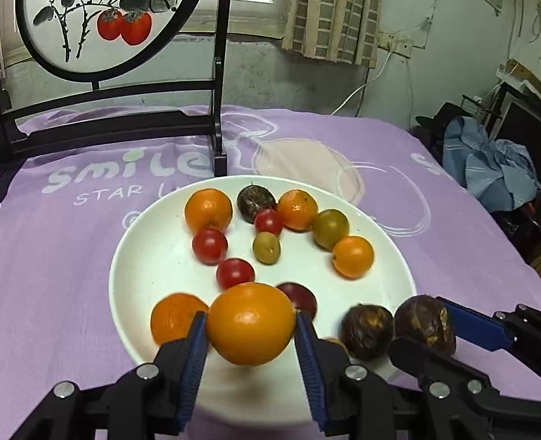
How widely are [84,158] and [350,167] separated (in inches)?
15.10

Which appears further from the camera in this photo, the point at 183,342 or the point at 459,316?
the point at 459,316

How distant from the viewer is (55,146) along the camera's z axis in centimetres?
32.1

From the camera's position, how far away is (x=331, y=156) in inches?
16.00

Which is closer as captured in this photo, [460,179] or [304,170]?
[304,170]

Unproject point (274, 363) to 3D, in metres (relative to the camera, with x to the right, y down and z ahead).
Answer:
(0.004, 0.100, 0.182)

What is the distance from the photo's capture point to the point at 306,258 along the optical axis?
0.268m

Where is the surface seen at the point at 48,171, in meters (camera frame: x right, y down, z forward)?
(-0.319, -0.079, 0.319)

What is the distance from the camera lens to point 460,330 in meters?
0.128

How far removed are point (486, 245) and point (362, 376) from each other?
393 mm

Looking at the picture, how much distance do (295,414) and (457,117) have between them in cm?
114.8

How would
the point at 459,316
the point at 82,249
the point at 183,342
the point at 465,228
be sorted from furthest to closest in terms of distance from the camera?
the point at 465,228
the point at 82,249
the point at 459,316
the point at 183,342

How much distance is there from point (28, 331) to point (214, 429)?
0.168 metres

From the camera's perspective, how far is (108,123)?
1.114ft

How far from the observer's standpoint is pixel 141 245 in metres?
0.226

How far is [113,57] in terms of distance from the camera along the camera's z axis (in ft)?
0.900

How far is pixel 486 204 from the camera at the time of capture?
0.788m

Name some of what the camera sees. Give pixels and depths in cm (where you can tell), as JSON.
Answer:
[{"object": "white plate", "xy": [158, 267], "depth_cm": 22.8}, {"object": "mangosteen", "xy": [425, 326], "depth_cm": 11.3}, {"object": "orange fruit", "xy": [251, 330], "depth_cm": 9.6}, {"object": "round painted screen", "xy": [111, 11]}, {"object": "blue cloth", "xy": [492, 164]}, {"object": "purple tablecloth", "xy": [9, 285], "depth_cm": 17.8}]
